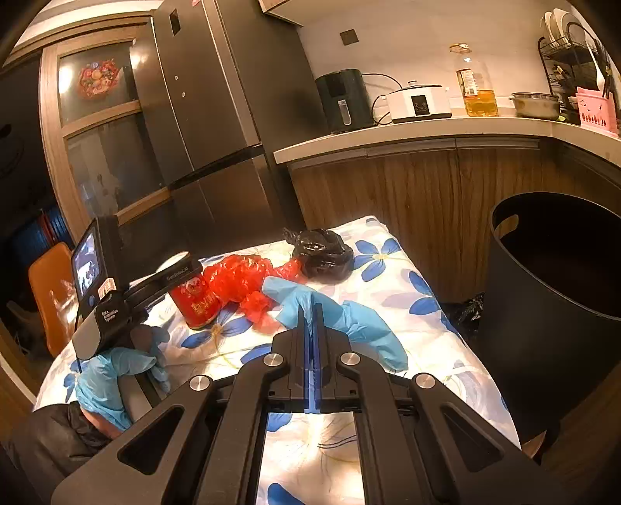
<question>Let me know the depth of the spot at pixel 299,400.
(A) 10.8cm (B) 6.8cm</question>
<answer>(B)</answer>
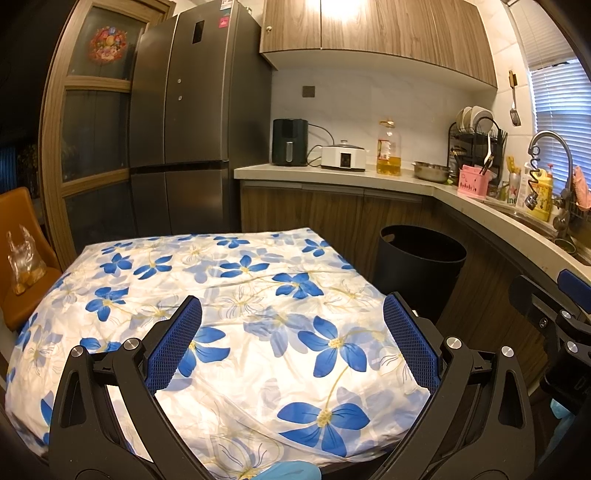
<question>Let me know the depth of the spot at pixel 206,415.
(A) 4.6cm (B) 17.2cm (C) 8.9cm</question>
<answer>(B)</answer>
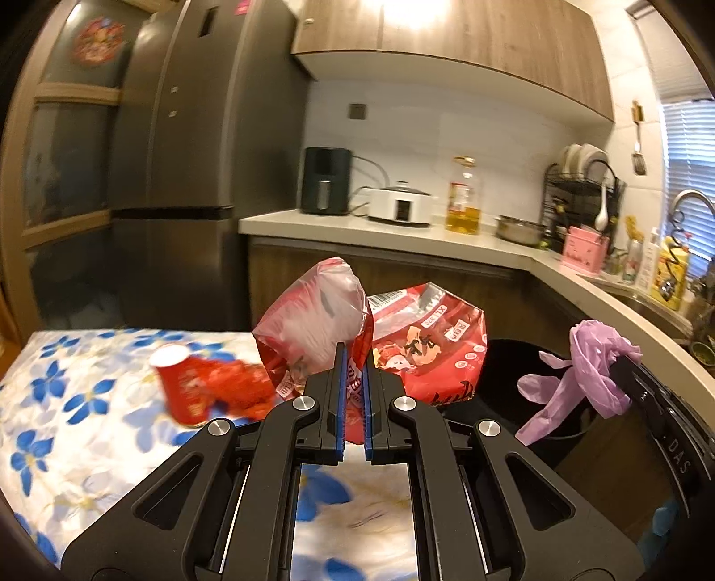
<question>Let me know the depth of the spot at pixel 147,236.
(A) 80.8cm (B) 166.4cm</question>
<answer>(A)</answer>
